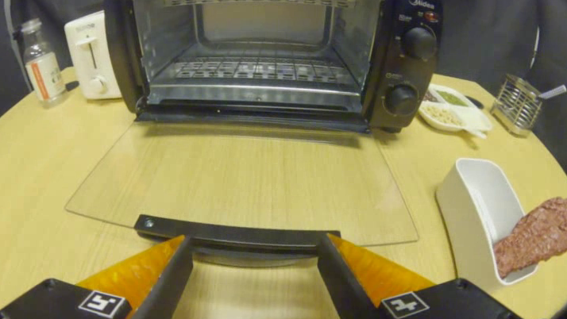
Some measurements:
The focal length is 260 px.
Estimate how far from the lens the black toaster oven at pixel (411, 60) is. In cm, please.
about 21.3 centimetres
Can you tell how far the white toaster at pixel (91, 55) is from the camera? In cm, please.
about 25.2 centimetres
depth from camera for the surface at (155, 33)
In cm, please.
about 23.9 centimetres
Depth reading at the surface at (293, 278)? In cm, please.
about 15.6 centimetres
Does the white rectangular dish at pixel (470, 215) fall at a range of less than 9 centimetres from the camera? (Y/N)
N
